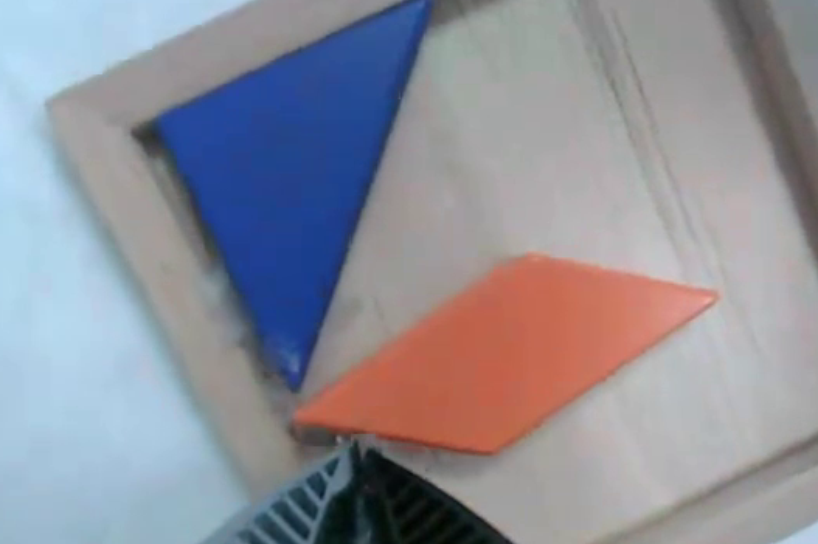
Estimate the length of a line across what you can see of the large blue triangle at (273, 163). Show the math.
Physical size: about 3.9 cm
Endpoints: (156, 123), (365, 195)
Size in the image = sqrt((365 - 156)^2 + (195 - 123)^2) = 221 px
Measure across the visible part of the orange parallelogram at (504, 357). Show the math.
Physical size: about 3.0 cm
Endpoints: (459, 292), (548, 419)
Size in the image = sqrt((548 - 459)^2 + (419 - 292)^2) = 155 px
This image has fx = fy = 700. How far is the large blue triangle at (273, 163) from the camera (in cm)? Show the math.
Depth = focal length * physical size / size in the image = 700 * 3.9 / 221 = 12.4 cm
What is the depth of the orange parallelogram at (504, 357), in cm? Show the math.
Depth = focal length * physical size / size in the image = 700 * 3.0 / 155 = 13.5 cm
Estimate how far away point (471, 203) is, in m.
0.134
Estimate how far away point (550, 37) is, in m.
0.131
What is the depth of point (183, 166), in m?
0.126
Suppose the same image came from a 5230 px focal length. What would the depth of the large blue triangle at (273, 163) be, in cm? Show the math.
Depth = focal length * physical size / size in the image = 5230 * 3.9 / 221 = 92.3 cm
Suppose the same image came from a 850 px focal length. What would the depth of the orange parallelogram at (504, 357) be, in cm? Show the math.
Depth = focal length * physical size / size in the image = 850 * 3.0 / 155 = 16.5 cm
